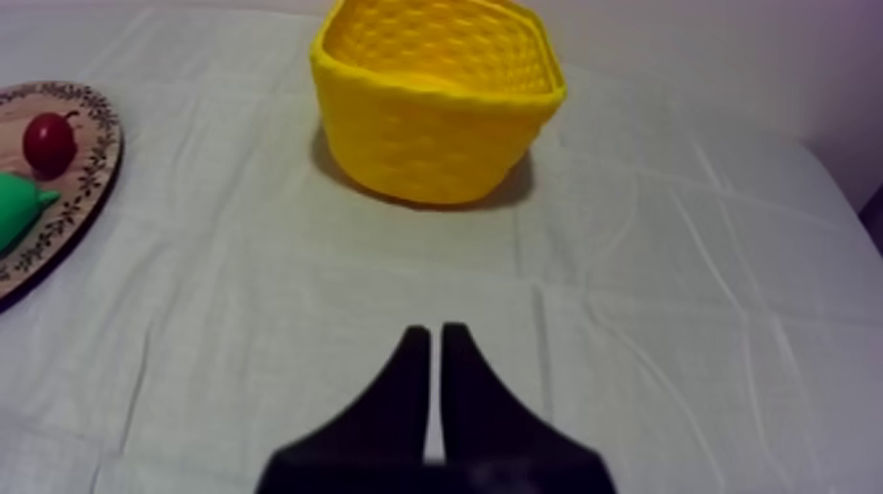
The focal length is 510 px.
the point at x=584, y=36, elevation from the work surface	45 millimetres
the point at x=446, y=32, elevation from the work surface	59 millimetres
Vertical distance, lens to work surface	266 millimetres
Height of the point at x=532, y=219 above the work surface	0 millimetres
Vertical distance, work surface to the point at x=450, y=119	91 millimetres
